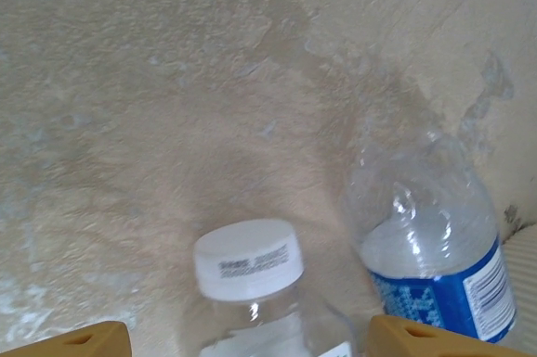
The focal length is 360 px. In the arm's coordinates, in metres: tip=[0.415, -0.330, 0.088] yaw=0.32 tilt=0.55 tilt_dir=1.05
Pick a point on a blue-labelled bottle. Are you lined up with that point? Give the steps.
Blue-labelled bottle: pixel (437, 260)
Spot straight below the gripper: (200, 288)
Error right in the picture ≈ 0.086 m
Error up in the picture ≈ 0.008 m
Picture right, in the arm's axes = (cos(yaw), sin(yaw)) = (cos(0.32), sin(0.32)) = (0.949, 0.315)
Picture up, in the arm's axes = (-sin(yaw), cos(yaw)) = (-0.315, 0.949)
Move = error right × picture right + error up × picture up = 0.086 × (0.949, 0.315) + 0.008 × (-0.315, 0.949) = (0.079, 0.035) m
Target = tip + move = (0.415, -0.330) + (0.079, 0.035) = (0.494, -0.295) m
Distance to move = √(0.079² + 0.035²) = 0.086 m
Lined up (within 0.02 m)? 0.086 ≥ 0.02, so no
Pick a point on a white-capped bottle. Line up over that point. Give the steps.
White-capped bottle: pixel (261, 344)
Spot straight below the gripper: (200, 288)
Error right in the picture ≈ 0.020 m
Error up in the picture ≈ -0.020 m
Picture right, in the arm's axes = (cos(yaw), sin(yaw)) = (cos(0.32), sin(0.32)) = (0.949, 0.315)
Picture up, in the arm's axes = (-sin(yaw), cos(yaw)) = (-0.315, 0.949)
Move = error right × picture right + error up × picture up = 0.020 × (0.949, 0.315) + (-0.020) × (-0.315, 0.949) = (0.025, -0.013) m
Target = tip + move = (0.415, -0.330) + (0.025, -0.013) = (0.440, -0.343) m
Distance to move = √(0.025² + (-0.013)²) = 0.028 m
Lined up before the move (within 0.02 m)? 0.028 ≥ 0.02, so no
